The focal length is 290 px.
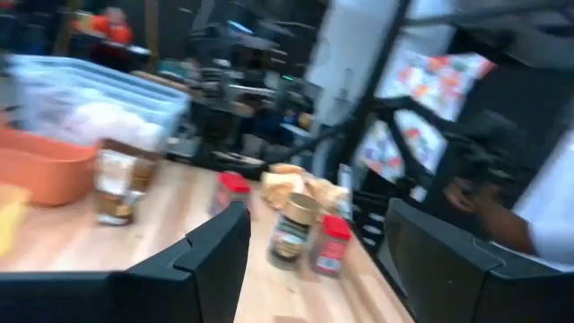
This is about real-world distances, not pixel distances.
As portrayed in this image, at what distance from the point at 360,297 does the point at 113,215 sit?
1.316ft

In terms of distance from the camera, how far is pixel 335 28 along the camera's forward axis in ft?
17.023

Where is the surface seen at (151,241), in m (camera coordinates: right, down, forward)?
(-0.204, 0.113, 0.425)

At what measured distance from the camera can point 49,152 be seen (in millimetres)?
506

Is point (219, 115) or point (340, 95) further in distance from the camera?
point (340, 95)

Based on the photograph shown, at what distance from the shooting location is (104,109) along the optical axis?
0.529 m

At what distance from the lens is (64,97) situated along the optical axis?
514mm

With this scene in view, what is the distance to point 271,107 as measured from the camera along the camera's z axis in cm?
52.1

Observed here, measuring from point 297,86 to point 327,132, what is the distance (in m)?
0.258

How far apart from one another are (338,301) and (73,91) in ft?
1.896

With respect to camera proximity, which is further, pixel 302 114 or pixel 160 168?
pixel 302 114

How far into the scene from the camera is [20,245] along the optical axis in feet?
1.122

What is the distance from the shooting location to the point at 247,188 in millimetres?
514

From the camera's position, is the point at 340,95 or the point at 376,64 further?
the point at 340,95

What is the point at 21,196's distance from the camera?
0.328 m

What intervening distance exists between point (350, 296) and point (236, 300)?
16.73 inches

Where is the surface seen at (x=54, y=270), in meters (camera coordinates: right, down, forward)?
(-0.280, 0.126, 0.341)
